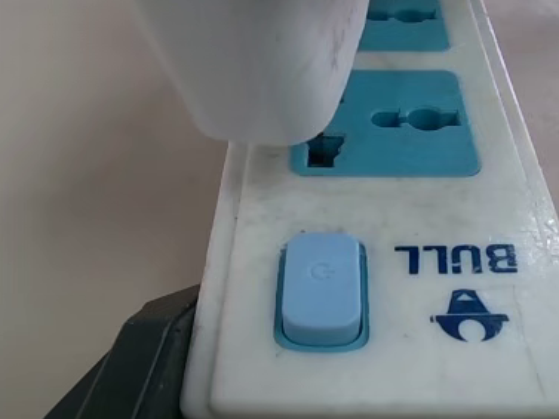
Prompt: I need to know which of point (390, 286) and point (91, 262) is farther from the camera.
Response: point (91, 262)

Prompt: How much more distant from the viewpoint is point (318, 171) than point (224, 409) in metres? Just the number.
Response: 0.032

Prompt: i need the depth for the blue switch located at (319, 290)
(Unit: metres) Just the number.
Response: 0.082

Prompt: what depth is point (313, 117) at
(Unit: metres) Just the number.
Response: 0.090

Prompt: 0.04 m — is point (291, 311) closer than that to the camera?
Response: No

Prompt: Determine the distance from the blue switch located at (319, 290) to point (318, 171). (Unit: metres) Just the number.
Response: 0.029

